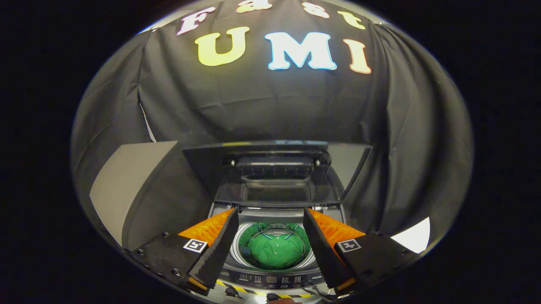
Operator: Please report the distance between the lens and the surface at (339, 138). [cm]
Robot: Estimated at 86.8 cm.
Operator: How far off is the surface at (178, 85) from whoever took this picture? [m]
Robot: Depth: 0.580 m.
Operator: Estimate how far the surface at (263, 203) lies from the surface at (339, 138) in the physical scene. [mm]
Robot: I get 758 mm.
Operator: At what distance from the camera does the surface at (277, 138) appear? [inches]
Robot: Looks like 33.5 in.
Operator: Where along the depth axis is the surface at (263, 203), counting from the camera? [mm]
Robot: It's about 358 mm away.
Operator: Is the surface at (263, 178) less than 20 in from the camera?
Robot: yes
